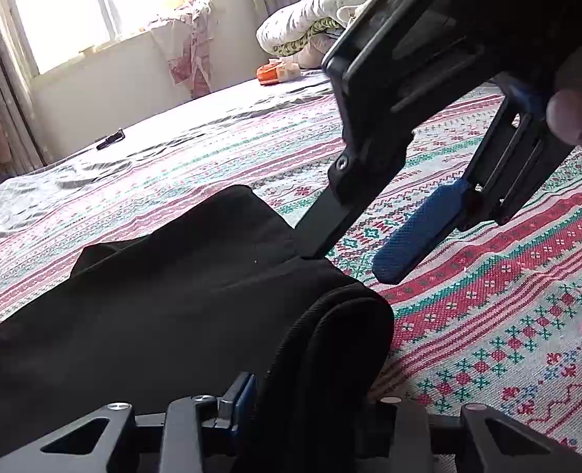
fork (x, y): no fork in view
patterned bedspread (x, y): <542, 313>
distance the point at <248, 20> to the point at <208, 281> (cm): 247
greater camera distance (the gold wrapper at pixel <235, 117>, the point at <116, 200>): not in the image
